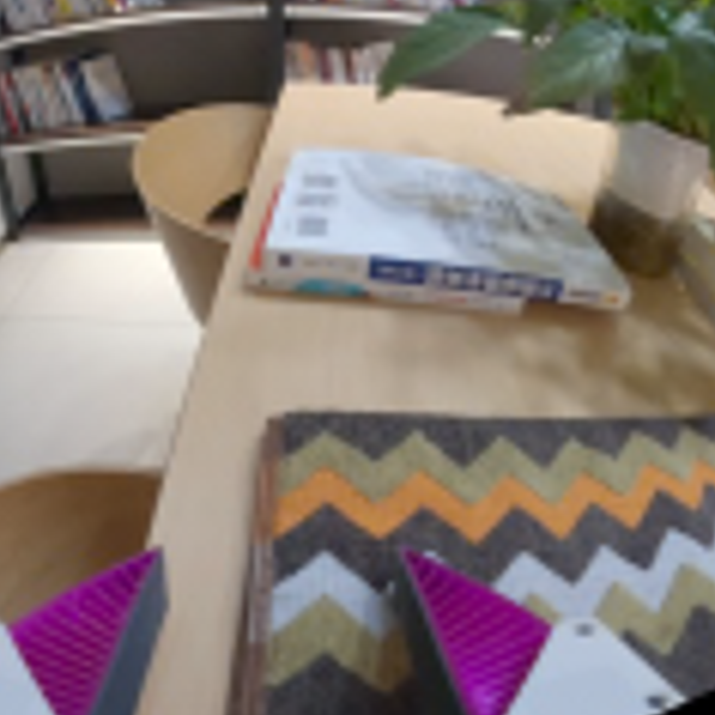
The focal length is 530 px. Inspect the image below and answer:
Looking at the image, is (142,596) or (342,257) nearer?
(142,596)

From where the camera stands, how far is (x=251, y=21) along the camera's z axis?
4.969 ft

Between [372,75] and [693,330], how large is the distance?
4.806 feet

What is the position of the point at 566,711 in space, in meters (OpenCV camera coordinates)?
(0.040, 0.062, 0.072)

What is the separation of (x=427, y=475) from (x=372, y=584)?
0.060 metres

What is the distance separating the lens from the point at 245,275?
353mm

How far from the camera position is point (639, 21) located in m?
0.257

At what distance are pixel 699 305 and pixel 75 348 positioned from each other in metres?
1.462

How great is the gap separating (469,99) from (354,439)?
74.5 centimetres

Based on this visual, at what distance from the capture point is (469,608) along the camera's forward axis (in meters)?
0.119

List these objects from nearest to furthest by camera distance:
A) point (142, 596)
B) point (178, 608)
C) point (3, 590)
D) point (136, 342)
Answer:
point (142, 596), point (178, 608), point (3, 590), point (136, 342)

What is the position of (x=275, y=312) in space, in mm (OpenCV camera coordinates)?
(-51, -29, 334)

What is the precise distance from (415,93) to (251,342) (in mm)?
656

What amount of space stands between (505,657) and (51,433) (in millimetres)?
1300

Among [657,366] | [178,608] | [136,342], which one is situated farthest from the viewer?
[136,342]

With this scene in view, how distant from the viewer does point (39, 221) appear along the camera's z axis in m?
1.812

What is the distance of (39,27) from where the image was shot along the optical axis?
4.154ft

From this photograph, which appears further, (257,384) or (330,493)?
(257,384)

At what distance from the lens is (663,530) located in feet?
0.717

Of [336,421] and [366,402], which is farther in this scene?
[366,402]

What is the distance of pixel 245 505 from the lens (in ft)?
0.757

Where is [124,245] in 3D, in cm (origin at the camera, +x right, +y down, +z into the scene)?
(-84.1, -41.4, 177.5)

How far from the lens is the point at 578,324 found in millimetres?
354
